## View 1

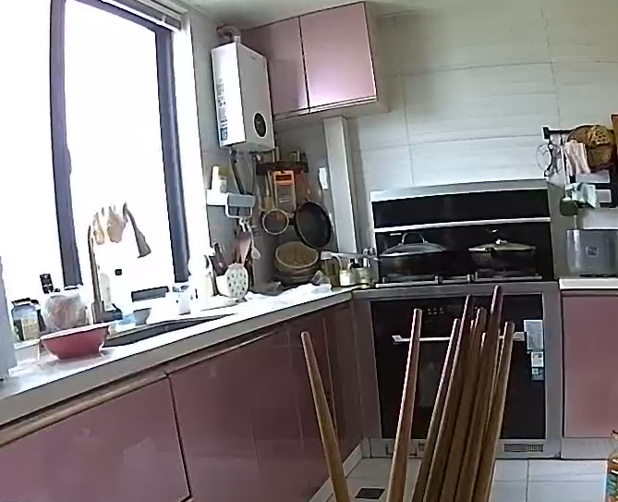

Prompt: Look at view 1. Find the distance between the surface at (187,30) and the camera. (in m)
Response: 2.56 meters.

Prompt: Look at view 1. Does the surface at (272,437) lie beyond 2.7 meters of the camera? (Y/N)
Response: N.

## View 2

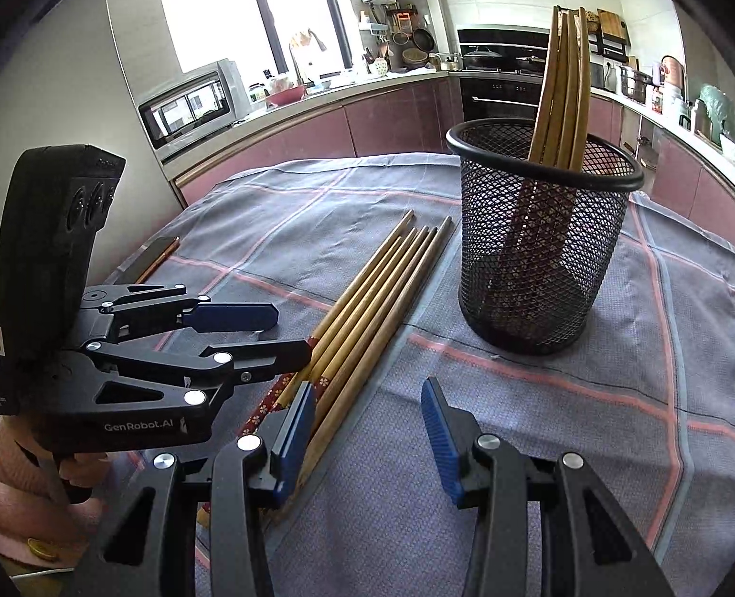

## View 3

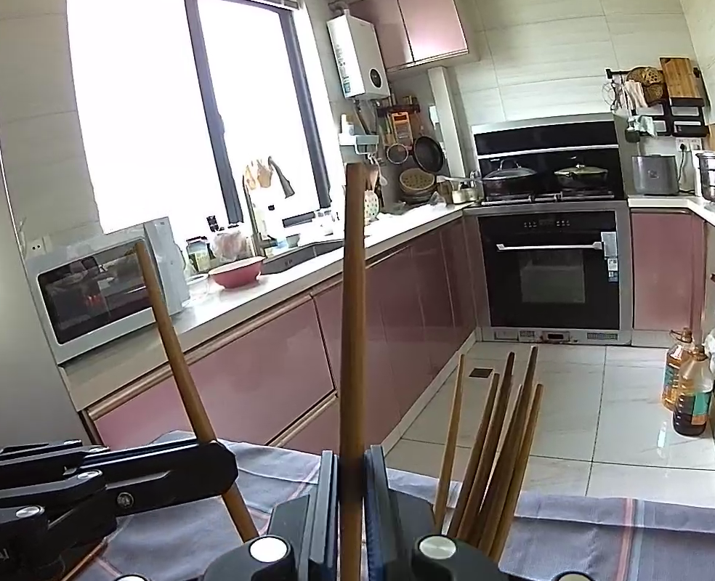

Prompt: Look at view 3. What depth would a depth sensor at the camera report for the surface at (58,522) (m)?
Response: 0.08 meters.

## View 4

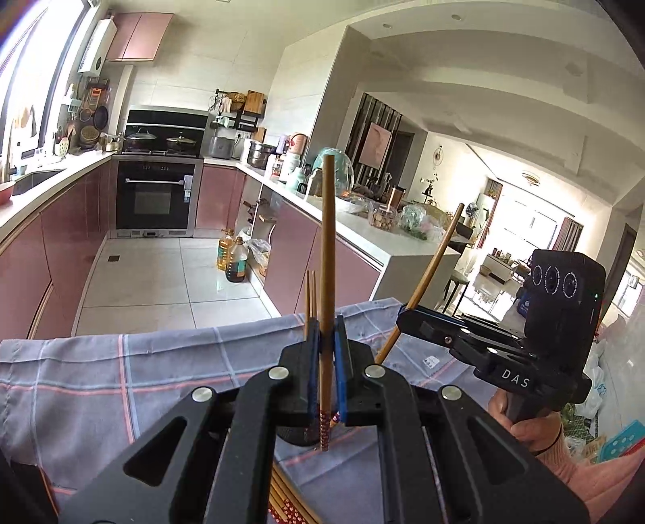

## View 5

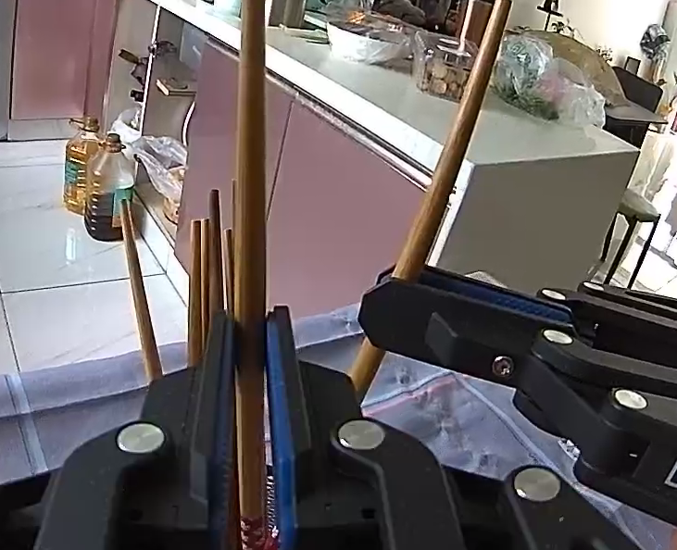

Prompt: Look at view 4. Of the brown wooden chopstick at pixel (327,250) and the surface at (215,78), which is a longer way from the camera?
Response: The surface at (215,78).

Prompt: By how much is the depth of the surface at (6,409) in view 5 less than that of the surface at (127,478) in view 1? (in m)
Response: 0.73 meters.

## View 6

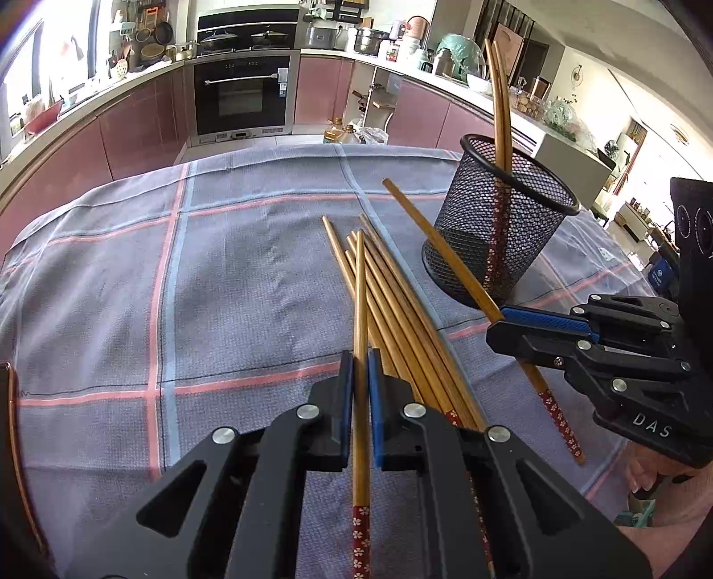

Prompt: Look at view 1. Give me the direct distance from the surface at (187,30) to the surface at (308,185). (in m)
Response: 1.07 meters.

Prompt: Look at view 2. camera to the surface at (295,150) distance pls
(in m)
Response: 0.84 meters.

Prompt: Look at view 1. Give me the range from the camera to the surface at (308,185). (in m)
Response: 3.10 meters.

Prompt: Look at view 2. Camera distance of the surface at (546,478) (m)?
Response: 0.06 meters.

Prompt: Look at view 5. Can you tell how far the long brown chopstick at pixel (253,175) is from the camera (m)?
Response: 0.11 meters.

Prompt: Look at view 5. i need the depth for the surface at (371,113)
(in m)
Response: 0.85 meters.

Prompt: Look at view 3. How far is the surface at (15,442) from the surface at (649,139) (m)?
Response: 2.97 meters.

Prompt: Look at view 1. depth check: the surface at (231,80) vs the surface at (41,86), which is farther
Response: The surface at (231,80).

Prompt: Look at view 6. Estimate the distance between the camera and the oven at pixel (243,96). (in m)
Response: 1.60 meters.

